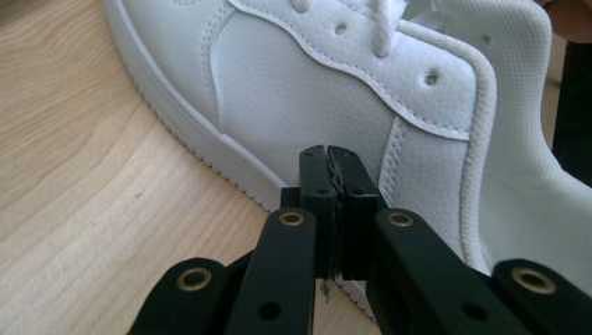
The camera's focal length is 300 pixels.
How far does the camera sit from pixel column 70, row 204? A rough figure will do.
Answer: Roughly 12 cm
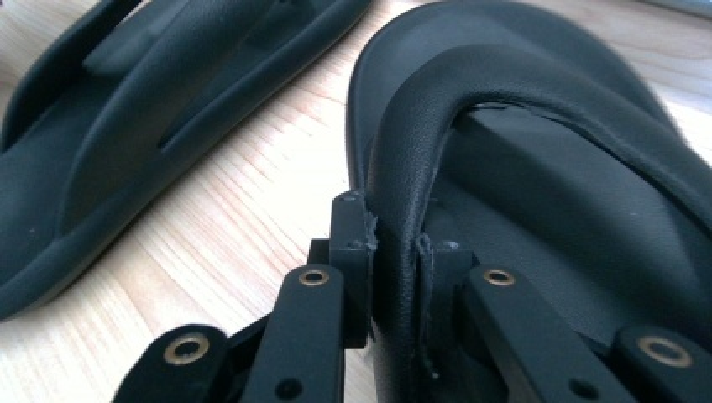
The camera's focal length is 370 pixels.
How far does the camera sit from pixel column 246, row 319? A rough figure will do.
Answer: Roughly 15 cm
